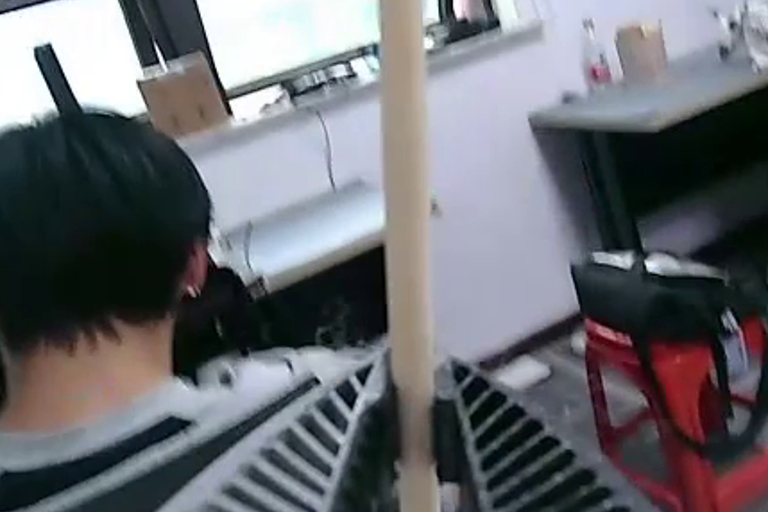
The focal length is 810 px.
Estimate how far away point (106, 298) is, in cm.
61.7
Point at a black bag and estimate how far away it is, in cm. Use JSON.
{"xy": [659, 299], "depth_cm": 146.2}
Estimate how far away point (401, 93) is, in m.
0.114
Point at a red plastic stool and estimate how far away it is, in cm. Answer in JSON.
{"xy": [704, 494], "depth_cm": 151.2}
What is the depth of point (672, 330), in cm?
148.0
